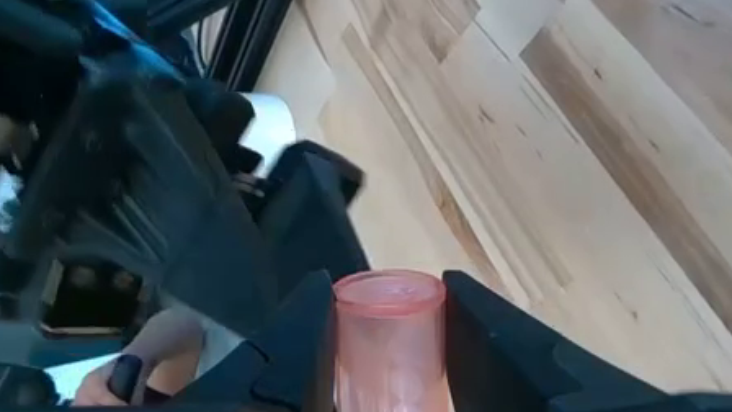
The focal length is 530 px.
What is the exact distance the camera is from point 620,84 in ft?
0.815

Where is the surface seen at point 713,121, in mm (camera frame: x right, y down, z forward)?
(140, -34, 219)

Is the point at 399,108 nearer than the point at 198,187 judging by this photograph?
No

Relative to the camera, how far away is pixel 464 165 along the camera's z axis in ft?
1.073

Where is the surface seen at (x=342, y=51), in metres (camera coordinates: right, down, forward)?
(-0.019, -0.122, 0.418)

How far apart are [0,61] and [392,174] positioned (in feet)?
0.920

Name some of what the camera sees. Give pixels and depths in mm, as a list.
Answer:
- pink bottle (388, 375): 96 mm

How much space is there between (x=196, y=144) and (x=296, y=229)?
4.5cm

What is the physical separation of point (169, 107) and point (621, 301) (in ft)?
0.733

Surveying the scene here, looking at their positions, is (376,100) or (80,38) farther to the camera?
(376,100)

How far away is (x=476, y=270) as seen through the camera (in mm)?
327

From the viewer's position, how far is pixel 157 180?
0.131 meters

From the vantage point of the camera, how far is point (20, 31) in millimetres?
122

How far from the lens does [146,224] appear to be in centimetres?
13.7

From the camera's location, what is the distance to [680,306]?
0.771 ft

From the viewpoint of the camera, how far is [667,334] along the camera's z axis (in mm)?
240

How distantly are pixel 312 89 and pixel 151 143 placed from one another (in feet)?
1.110

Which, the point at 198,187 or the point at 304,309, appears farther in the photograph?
the point at 198,187
